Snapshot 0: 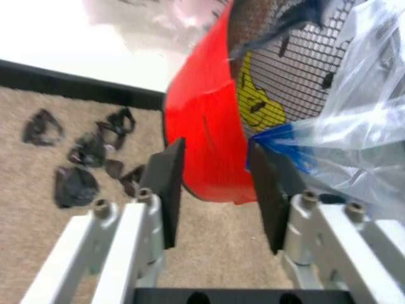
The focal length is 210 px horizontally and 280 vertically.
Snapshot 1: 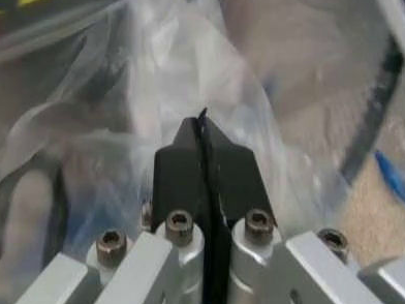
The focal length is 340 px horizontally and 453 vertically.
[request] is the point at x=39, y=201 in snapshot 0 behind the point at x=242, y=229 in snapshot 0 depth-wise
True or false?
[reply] false
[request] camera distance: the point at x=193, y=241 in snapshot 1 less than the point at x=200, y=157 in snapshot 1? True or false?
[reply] true
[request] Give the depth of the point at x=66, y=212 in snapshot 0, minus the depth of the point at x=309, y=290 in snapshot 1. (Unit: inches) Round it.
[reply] 12 inches
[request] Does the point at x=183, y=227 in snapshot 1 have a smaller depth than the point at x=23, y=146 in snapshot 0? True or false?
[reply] true
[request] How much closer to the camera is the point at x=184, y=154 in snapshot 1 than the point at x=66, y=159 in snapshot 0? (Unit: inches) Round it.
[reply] 11 inches
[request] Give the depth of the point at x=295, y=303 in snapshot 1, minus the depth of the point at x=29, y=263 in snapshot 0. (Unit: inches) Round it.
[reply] -9 inches
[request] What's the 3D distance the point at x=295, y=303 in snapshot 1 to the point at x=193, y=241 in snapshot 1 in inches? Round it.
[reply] 1 inch
